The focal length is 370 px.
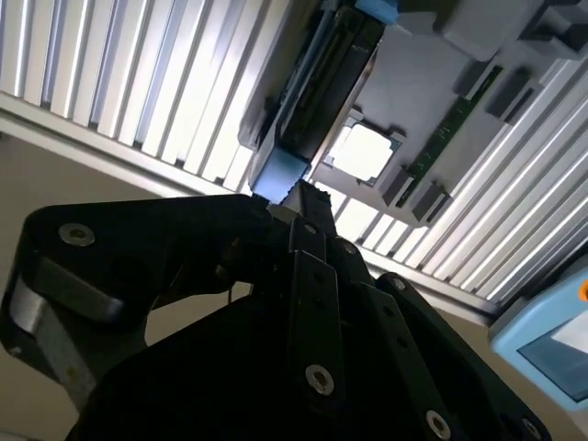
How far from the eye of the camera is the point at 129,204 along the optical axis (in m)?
0.090

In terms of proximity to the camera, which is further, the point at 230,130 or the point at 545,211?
the point at 545,211

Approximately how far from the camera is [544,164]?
33.8 cm

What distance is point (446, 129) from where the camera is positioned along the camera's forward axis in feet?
0.999

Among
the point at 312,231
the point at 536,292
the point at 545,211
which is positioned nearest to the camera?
the point at 312,231

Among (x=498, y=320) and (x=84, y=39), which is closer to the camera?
(x=84, y=39)

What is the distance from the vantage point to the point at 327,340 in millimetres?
75

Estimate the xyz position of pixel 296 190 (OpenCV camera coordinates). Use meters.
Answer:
(0.002, -0.012, 0.156)

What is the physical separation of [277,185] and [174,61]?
184 millimetres

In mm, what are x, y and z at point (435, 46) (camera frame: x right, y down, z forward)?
(112, -135, 283)

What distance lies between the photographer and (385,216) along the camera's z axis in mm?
367

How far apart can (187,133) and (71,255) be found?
0.276m

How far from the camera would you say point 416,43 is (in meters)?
0.282

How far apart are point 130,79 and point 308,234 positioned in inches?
10.37

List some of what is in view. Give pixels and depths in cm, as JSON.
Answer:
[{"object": "disk", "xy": [323, 87], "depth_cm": 15.8}]

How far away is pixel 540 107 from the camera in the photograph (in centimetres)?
31.1

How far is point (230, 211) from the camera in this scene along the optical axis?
108mm

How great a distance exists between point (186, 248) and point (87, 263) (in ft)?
0.089
